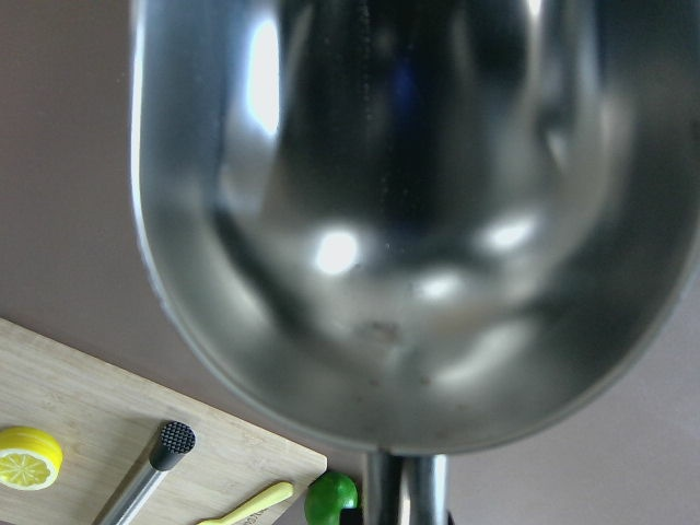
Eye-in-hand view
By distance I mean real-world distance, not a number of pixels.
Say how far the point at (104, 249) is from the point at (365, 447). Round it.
about 34 centimetres
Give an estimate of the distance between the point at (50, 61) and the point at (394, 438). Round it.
about 33 centimetres
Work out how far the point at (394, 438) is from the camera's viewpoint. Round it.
about 12 centimetres
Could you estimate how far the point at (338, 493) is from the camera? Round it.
about 50 centimetres
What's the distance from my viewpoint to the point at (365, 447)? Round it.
about 12 centimetres
